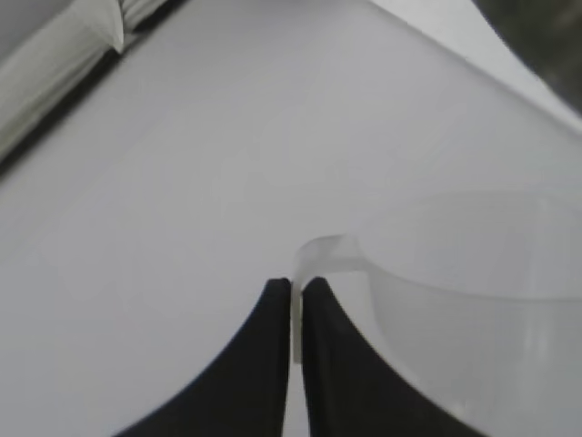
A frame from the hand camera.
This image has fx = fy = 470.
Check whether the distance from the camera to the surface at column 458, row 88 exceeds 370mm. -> Yes.
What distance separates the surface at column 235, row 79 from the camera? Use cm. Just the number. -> 71.2
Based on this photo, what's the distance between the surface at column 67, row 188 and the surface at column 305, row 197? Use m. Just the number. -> 0.366
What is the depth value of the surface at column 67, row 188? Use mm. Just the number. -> 682
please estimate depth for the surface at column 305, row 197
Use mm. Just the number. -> 549
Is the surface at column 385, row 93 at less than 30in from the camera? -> Yes.
